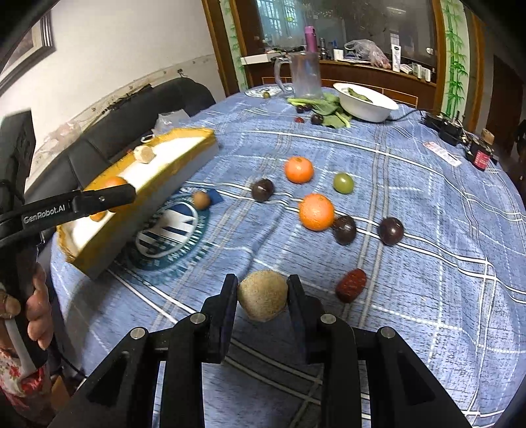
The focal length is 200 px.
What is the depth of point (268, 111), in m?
0.439
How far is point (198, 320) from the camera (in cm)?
7.8
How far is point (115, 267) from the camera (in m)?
0.200
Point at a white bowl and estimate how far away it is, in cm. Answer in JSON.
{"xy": [368, 102], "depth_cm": 29.2}
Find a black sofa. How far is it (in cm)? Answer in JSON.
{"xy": [125, 132], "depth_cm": 85.2}
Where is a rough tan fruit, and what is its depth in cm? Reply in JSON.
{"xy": [263, 295], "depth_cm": 10.7}
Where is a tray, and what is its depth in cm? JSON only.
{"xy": [197, 151], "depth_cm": 28.8}
